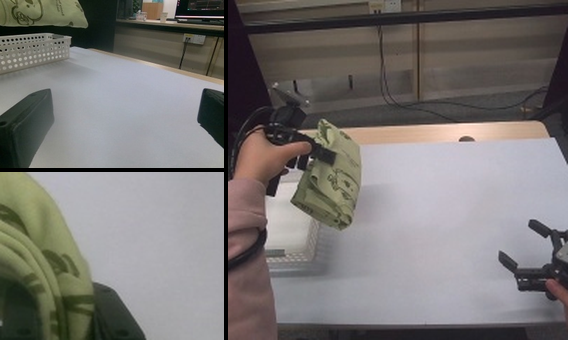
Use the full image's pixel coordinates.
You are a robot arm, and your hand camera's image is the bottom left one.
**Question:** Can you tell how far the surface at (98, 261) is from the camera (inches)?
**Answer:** 14.7 inches.

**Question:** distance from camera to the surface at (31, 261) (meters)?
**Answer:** 0.092 meters.

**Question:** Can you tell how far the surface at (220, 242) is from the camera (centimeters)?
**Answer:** 48.2 centimeters.

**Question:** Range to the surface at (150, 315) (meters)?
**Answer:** 0.389 meters.

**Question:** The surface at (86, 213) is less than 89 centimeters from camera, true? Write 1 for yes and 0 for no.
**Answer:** 1

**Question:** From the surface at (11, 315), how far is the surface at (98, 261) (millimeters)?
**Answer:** 291 millimeters.

